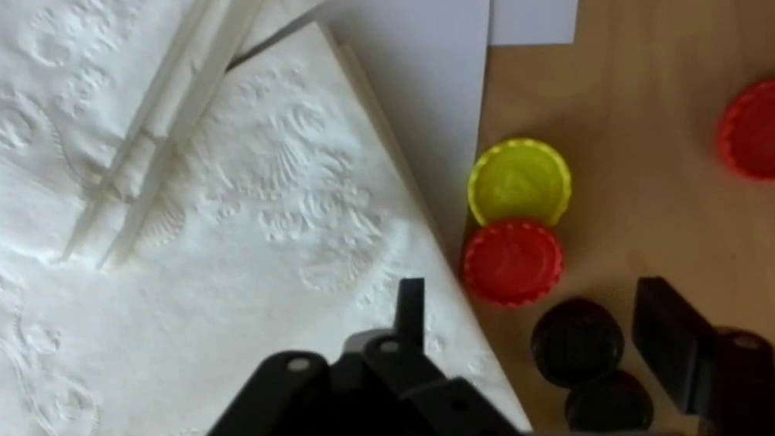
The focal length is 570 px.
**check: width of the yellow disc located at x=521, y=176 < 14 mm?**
No

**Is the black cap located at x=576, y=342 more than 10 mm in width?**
Yes

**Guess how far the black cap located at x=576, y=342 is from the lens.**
192 mm

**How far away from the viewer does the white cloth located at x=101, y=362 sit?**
175 mm

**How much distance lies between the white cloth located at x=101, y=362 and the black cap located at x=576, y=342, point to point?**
152 mm

